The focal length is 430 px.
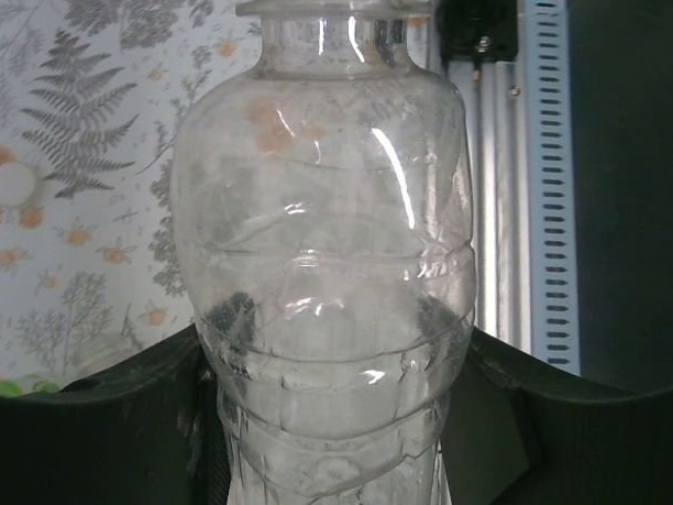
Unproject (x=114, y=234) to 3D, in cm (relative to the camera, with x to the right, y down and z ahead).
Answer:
(-18.5, -1.5, 35.6)

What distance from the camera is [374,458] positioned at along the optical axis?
8.0 centimetres

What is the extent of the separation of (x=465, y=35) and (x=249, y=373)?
1.330ft

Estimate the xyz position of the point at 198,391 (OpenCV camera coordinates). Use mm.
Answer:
(-31, 31, 97)

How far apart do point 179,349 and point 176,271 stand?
276 mm

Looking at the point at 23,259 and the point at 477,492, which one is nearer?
the point at 477,492

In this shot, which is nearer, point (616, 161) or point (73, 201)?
point (73, 201)

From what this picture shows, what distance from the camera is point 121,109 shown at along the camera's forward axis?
0.372m

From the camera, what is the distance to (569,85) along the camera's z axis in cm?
39.6

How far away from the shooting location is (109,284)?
0.350 metres

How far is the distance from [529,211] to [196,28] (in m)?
0.341

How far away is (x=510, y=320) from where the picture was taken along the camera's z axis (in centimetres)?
36.2

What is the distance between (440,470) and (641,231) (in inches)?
10.65

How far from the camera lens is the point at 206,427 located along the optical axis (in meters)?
0.103

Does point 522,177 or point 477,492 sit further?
point 522,177

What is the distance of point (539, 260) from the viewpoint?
0.371m

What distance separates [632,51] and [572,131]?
105 mm

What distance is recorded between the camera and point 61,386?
1.103 feet

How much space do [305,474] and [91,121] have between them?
388 millimetres

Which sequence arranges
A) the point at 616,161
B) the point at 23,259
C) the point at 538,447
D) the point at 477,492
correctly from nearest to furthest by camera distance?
the point at 538,447 < the point at 477,492 < the point at 23,259 < the point at 616,161

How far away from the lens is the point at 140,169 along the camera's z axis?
36.5 cm

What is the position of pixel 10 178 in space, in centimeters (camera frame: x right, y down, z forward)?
(-27.6, -6.2, 35.7)

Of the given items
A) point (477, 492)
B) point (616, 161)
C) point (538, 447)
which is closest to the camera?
point (538, 447)
